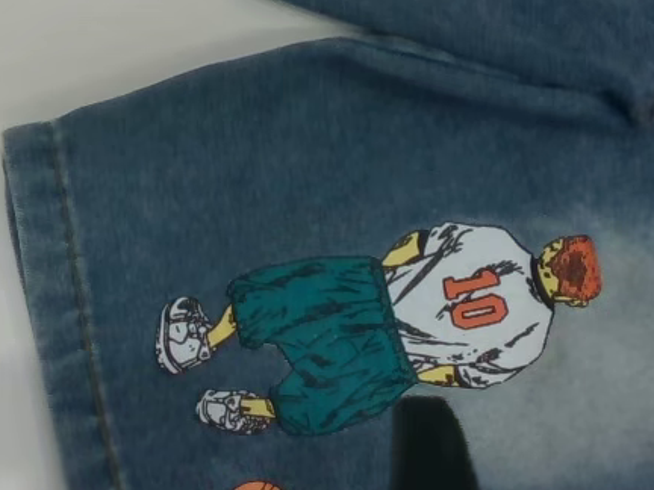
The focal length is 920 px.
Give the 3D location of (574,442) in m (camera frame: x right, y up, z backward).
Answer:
(0.073, -0.059, -0.280)

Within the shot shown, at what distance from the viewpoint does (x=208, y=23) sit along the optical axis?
29.8 cm

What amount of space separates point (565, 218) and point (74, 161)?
15.2cm

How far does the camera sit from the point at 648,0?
1.001ft

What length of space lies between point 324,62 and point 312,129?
0.021m

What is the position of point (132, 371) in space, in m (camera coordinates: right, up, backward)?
(-0.056, -0.037, -0.265)

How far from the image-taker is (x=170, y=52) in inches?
11.59

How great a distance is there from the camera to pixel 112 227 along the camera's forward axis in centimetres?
27.1

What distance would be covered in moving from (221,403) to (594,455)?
0.364ft

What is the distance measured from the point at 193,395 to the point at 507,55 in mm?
142

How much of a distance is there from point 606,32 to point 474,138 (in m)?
0.053

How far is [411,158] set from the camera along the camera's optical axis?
0.291 metres

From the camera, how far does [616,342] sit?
291mm

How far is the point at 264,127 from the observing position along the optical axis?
285 millimetres

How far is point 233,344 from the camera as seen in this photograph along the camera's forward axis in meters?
0.271

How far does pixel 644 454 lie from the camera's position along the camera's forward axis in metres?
0.283

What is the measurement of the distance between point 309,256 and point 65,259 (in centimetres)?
7.2

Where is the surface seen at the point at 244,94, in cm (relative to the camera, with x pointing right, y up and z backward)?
(-2.6, 4.7, -28.6)
